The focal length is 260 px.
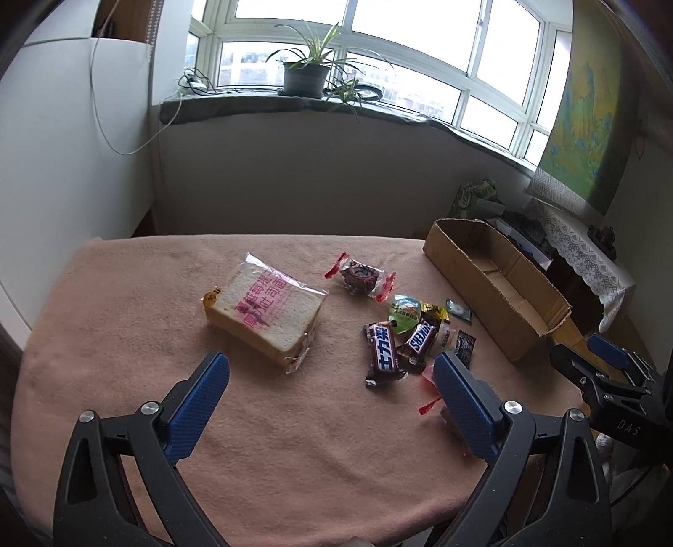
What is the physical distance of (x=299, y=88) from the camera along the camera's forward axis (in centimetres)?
61.5

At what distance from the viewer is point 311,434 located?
0.634 feet

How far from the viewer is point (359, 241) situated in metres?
0.427

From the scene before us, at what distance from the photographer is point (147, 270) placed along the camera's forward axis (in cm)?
29.4

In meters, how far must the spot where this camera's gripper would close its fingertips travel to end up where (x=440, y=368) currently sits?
0.056

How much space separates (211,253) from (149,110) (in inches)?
22.96

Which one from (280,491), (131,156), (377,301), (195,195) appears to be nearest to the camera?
(280,491)

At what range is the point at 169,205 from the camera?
2.307 feet

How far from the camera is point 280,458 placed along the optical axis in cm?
17.2

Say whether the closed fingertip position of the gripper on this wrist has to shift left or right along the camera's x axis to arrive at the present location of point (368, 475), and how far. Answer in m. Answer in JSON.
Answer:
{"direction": "right", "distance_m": 0.032}

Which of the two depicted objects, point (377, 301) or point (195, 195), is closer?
point (377, 301)

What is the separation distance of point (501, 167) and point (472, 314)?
90.9cm

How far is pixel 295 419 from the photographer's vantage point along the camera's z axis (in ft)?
0.661

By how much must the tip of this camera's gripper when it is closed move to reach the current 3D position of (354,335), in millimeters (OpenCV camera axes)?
(26, 27, 156)

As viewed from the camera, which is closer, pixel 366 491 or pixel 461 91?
pixel 366 491

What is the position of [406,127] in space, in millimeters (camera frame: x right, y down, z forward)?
(244, -491, 706)

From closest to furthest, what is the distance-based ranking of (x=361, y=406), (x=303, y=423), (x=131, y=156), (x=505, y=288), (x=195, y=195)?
(x=303, y=423)
(x=361, y=406)
(x=505, y=288)
(x=131, y=156)
(x=195, y=195)

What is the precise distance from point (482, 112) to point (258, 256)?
198.9cm

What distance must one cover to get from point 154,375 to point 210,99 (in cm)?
69.6

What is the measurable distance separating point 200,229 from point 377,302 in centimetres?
71.4

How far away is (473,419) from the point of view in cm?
6.9

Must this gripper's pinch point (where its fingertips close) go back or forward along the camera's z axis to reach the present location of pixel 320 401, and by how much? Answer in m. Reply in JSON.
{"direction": "forward", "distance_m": 0.088}

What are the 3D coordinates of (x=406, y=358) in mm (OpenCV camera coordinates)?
(82, 85, 264)

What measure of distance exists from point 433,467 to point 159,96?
99.0 cm

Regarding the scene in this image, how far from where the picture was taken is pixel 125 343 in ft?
0.690

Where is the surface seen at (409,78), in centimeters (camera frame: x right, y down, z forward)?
(48.8, -125.2, 119.0)

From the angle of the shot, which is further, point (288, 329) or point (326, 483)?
point (288, 329)
